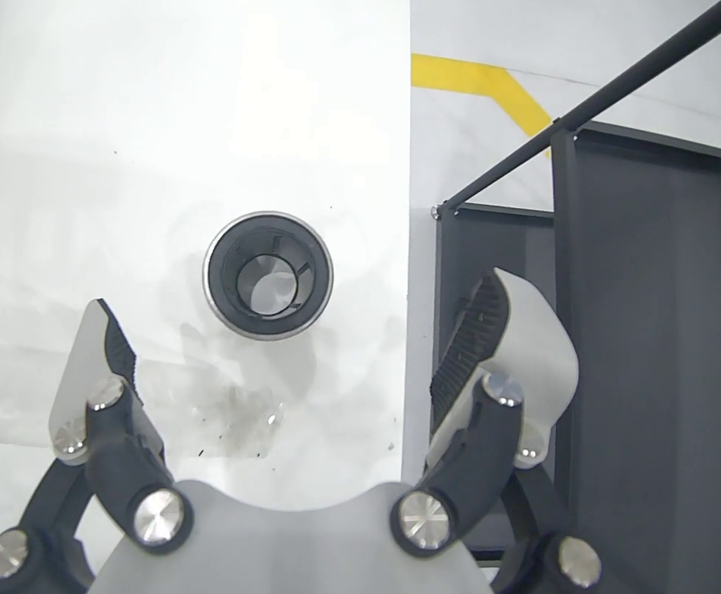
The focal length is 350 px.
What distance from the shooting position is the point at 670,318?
1.738 feet

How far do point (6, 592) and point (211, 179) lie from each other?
0.19 meters

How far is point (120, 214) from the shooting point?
0.593ft

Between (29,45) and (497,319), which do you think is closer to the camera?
(497,319)

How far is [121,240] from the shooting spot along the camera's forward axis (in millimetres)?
181

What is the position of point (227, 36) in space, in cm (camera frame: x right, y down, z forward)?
(-8.3, -16.4, 19.6)

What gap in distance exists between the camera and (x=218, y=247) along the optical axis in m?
0.13

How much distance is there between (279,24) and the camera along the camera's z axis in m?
0.20

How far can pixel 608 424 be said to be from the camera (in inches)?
19.22

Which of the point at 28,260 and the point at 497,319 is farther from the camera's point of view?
the point at 28,260

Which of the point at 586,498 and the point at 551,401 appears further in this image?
the point at 586,498

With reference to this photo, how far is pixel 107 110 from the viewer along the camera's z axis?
0.18 metres

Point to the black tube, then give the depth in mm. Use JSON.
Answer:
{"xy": [268, 284], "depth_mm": 199}

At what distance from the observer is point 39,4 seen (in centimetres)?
16.7

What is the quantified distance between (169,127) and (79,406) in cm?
17.7

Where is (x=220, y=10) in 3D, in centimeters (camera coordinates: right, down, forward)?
(-8.7, -18.2, 19.5)

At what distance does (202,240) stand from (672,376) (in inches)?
25.22
